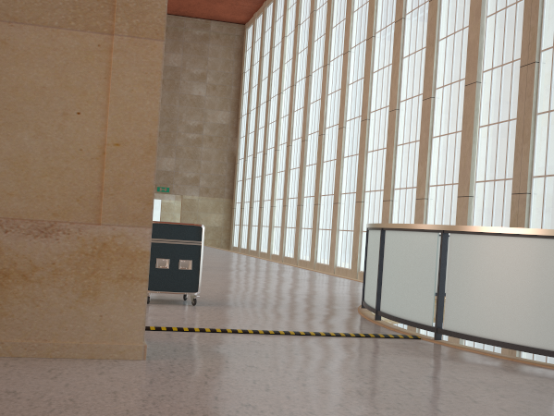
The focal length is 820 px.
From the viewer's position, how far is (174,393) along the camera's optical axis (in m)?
7.34

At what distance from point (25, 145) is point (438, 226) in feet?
20.6

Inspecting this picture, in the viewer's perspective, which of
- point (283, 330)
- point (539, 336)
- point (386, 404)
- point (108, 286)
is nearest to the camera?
point (386, 404)

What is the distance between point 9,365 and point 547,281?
21.7 ft

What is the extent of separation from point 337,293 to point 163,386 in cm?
1358

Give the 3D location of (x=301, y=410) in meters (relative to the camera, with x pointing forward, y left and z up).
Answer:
(6.93, -0.21, -1.73)

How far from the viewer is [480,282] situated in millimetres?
11463

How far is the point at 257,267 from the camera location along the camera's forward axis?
32.1 meters

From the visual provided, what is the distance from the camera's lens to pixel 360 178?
114ft

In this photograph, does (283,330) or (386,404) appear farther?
(283,330)

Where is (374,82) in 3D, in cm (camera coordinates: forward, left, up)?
(3442, -409, 527)

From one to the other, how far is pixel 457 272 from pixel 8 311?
6.35 m

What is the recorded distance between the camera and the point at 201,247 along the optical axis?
605 inches

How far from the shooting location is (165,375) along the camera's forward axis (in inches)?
321

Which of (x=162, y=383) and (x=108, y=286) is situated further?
(x=108, y=286)

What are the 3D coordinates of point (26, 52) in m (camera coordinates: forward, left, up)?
(8.82, 2.65, 1.65)

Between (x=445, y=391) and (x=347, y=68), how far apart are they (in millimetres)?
30660

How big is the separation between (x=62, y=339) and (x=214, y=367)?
5.41 ft

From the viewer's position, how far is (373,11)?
34.8m

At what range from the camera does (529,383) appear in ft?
29.6

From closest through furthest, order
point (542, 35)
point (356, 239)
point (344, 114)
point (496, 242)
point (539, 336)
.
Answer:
point (539, 336) < point (496, 242) < point (542, 35) < point (356, 239) < point (344, 114)

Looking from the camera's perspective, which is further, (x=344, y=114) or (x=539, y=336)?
(x=344, y=114)

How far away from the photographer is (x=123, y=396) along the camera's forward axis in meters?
7.10
